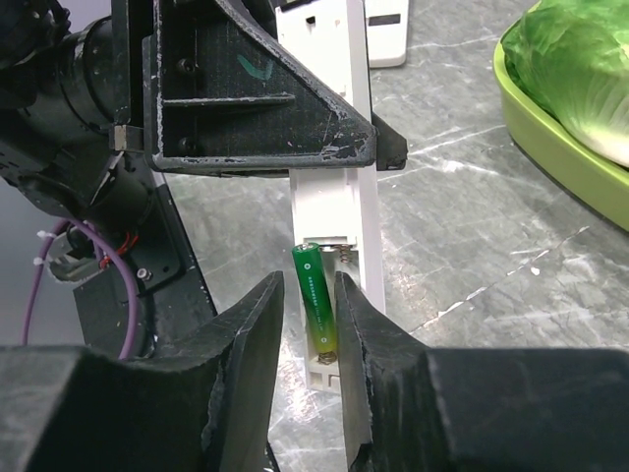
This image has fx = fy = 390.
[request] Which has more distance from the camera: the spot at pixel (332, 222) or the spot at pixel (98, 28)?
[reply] The spot at pixel (98, 28).
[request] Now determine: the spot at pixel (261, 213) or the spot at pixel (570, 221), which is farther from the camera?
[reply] The spot at pixel (261, 213).
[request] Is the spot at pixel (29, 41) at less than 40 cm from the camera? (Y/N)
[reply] Y.
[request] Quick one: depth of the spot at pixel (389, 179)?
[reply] 37.9 cm.
